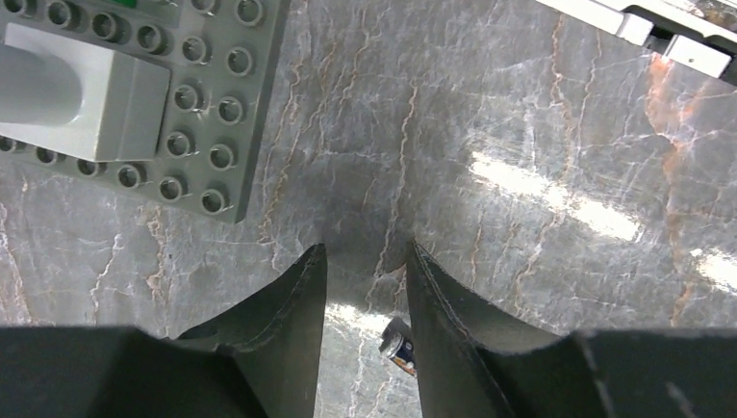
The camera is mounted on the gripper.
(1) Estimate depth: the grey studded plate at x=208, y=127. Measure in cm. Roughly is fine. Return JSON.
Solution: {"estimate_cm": 14}
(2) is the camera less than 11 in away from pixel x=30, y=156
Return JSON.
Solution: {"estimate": true}
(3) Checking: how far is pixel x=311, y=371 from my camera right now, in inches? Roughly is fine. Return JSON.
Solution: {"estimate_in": 4}
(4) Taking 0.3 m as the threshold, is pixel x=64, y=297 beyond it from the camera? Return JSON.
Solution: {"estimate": false}
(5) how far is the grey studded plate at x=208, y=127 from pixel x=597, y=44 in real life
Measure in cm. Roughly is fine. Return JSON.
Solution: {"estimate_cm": 13}
